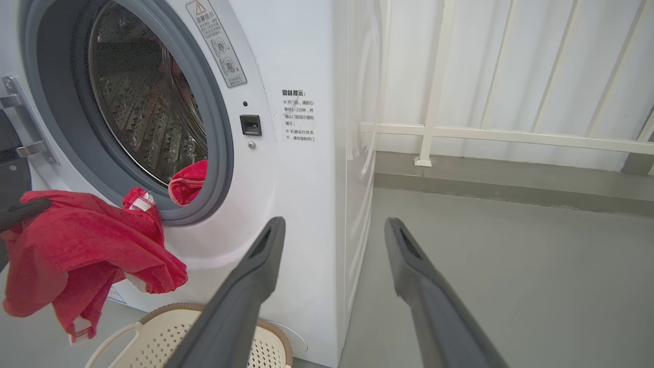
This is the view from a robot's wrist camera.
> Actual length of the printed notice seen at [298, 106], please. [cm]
4.7 centimeters or so.
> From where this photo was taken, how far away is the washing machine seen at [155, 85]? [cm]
Around 61.6 centimeters.
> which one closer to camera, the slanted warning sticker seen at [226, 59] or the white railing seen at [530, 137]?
the slanted warning sticker
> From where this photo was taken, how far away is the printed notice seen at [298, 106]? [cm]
It's roughly 22.4 centimeters from the lens.
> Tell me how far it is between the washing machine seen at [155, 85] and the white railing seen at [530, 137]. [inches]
I'd say 50.0 inches.
